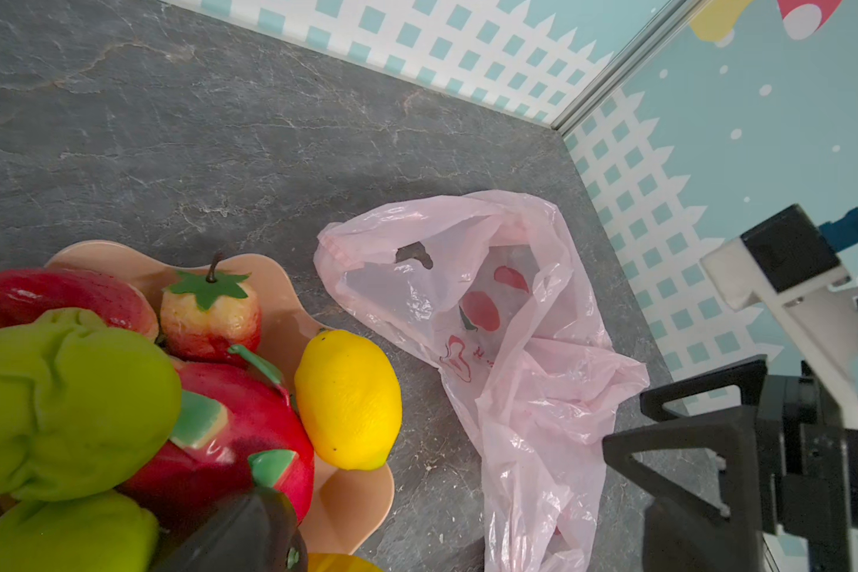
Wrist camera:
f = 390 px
Q: Reading across the image the way English is read, which one comes later, the lemon at column 346, row 386 or the red fruit at column 10, row 300?
A: The lemon.
Q: Scanning the image like a line of Arabic text, which would you come to first, the red fruit at column 10, row 300 or the lemon at column 346, row 386?
A: The lemon.
Q: From the wrist camera's view, which side of the red apple at column 209, row 305 faces away from the gripper: left or right?
A: Left.
